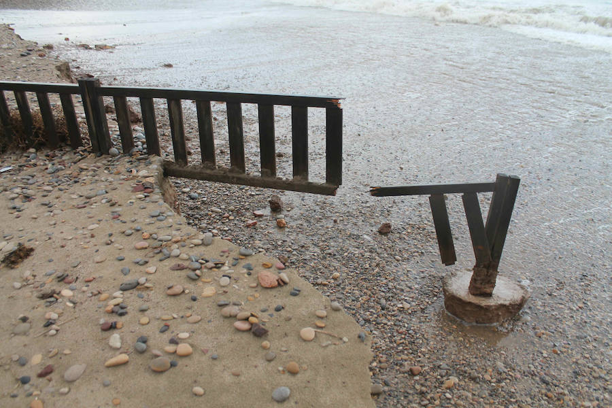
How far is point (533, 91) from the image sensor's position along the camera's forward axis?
8250 mm

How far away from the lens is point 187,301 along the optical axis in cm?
302

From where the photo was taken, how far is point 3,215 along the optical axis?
3979 mm

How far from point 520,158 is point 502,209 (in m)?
3.10

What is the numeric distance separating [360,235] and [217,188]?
1818 mm

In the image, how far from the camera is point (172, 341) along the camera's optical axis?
268cm

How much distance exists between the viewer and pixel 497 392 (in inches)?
109

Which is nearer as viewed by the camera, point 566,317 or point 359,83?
point 566,317

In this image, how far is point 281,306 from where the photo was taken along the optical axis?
10.0 ft

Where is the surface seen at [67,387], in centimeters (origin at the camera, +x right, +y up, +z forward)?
(-118, -91, 239)

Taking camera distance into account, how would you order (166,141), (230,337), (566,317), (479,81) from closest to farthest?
(230,337) → (566,317) → (166,141) → (479,81)

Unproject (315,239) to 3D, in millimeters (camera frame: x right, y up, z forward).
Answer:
(83, -317, 4352)

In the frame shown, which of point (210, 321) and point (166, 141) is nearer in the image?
point (210, 321)

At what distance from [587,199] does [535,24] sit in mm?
13506

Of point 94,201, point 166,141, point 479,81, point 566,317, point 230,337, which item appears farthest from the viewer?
point 479,81

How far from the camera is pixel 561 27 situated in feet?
49.8

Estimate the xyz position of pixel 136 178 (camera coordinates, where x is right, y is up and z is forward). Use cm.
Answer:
(-160, 24, 455)

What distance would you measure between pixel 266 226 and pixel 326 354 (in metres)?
2.03

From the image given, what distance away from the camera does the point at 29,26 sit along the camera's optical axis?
1666cm

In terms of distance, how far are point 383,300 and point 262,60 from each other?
868 cm

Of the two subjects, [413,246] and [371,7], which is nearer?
[413,246]

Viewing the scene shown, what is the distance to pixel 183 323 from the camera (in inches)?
112

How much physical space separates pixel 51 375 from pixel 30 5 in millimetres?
27356
